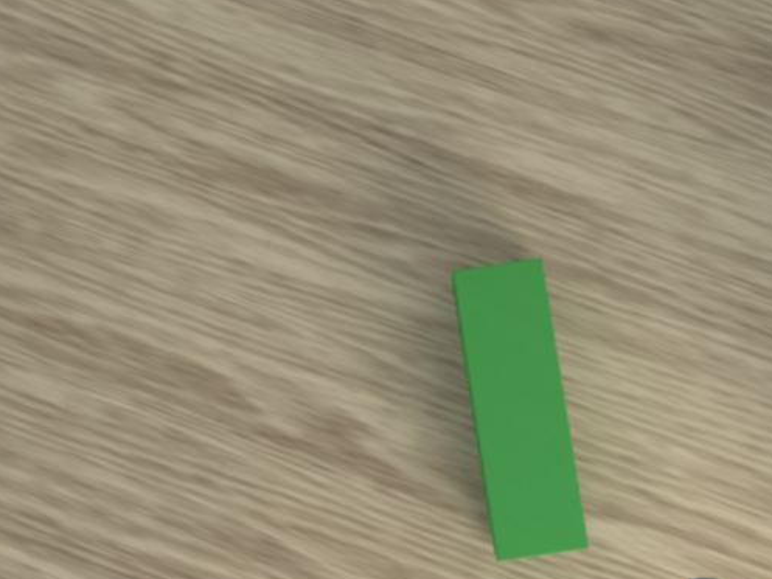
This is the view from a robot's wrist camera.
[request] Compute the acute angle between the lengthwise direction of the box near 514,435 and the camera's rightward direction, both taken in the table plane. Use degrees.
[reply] Roughly 82°.
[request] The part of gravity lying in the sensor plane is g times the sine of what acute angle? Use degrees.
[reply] Roughly 7°.
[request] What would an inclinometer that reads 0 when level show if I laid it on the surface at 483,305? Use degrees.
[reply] Roughly 0°.
